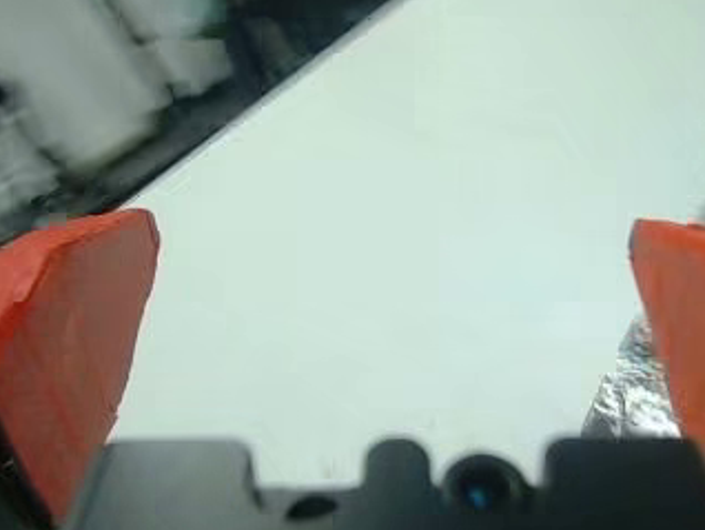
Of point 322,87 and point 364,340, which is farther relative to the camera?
point 322,87

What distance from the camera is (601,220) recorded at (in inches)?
11.89

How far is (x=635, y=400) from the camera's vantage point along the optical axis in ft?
0.668

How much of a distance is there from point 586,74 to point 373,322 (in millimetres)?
220

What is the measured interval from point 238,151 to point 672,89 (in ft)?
1.110

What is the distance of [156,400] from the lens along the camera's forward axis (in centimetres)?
35.5

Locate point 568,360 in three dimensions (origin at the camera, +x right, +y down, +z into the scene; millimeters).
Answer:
(83, 37, 252)

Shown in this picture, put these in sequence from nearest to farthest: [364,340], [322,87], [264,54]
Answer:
[364,340], [322,87], [264,54]

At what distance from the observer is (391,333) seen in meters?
0.310

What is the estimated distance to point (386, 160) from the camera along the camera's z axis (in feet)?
1.449

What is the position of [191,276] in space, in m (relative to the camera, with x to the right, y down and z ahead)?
(-0.103, 0.007, 0.436)

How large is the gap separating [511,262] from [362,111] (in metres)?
0.250

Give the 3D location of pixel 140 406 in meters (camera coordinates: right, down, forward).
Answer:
(-0.111, 0.075, 0.357)

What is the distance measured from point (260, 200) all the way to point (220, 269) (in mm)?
70

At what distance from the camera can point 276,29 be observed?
1707 millimetres

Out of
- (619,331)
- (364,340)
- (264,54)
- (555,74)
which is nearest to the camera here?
(619,331)

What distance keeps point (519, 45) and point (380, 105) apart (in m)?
0.112

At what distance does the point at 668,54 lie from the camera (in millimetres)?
389

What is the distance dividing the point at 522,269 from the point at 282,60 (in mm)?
1543

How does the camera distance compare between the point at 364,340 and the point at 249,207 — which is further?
the point at 249,207

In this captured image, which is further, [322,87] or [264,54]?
[264,54]

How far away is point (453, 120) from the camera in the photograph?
1.454 ft

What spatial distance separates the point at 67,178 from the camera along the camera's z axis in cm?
191.5
